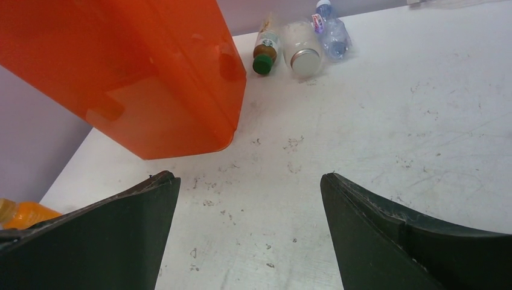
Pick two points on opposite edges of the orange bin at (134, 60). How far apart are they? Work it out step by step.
Actual size ~ 36.7 cm
Edge pixels: (25, 79), (245, 79)
Apparent size = 245 - 25 = 220 px
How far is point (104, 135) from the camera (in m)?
0.670
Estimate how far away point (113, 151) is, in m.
0.616
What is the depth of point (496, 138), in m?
0.325
